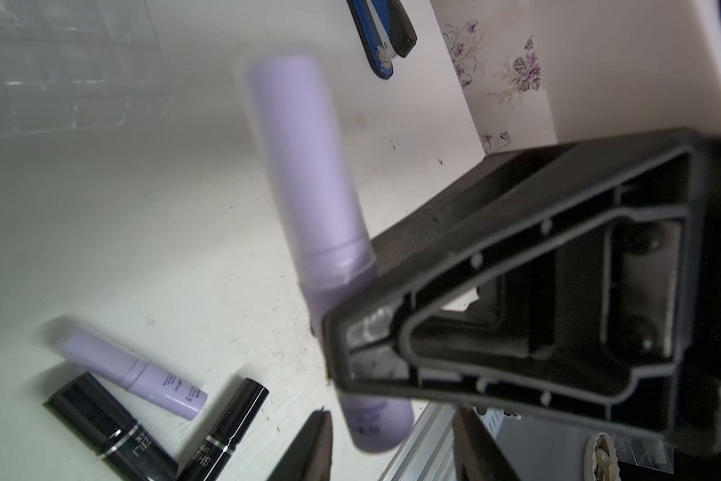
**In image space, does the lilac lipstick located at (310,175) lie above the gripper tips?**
yes

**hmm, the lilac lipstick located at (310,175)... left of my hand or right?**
left

